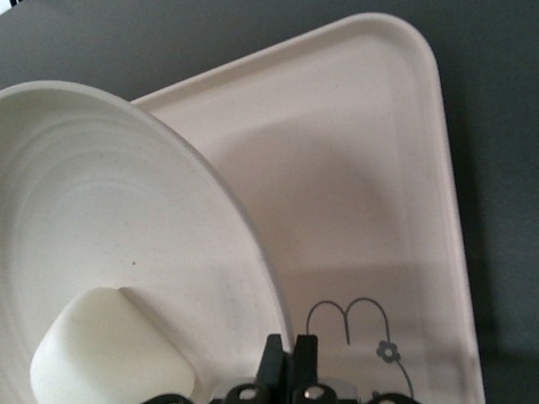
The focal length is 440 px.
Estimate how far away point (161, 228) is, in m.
0.181
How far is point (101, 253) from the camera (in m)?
0.191
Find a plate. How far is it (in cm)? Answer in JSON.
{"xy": [82, 188], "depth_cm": 18.2}
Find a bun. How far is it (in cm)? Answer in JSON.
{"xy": [109, 364], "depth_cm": 19.2}
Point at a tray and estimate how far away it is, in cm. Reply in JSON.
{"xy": [377, 130], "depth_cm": 19.7}
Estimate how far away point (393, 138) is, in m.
0.193
